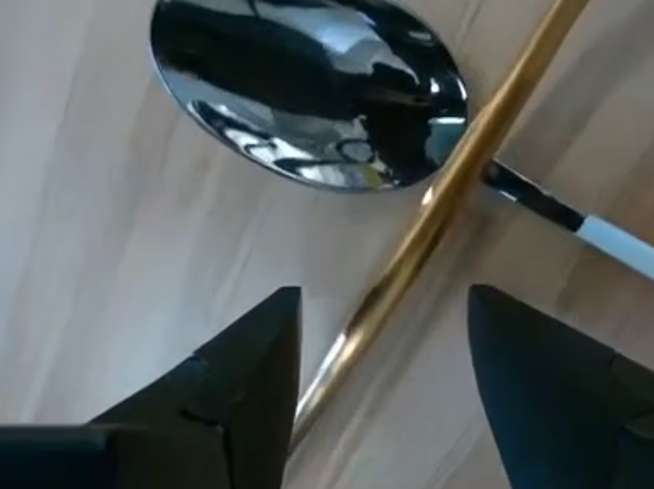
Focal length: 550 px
Input: When the gold spoon at column 447, row 213 and the orange-handled spoon at column 301, row 77 are slid together sideways, which edge of the gold spoon at column 447, row 213 makes contact, left or right?
Output: left
Input: If you stuck a marker halfway between the orange-handled spoon at column 301, row 77 and the gold spoon at column 447, row 213, which side of the marker would the gold spoon at column 447, row 213 be on, left or right?
Output: right
Input: If the photo were a map with north at the top, would the orange-handled spoon at column 301, row 77 be north of the gold spoon at column 447, row 213?
Output: yes
Input: In OpenGL-style texture coordinates with v = 0 at the bottom of the image, which has the greater v, the gold spoon at column 447, row 213 or the orange-handled spoon at column 301, row 77?
Output: the orange-handled spoon
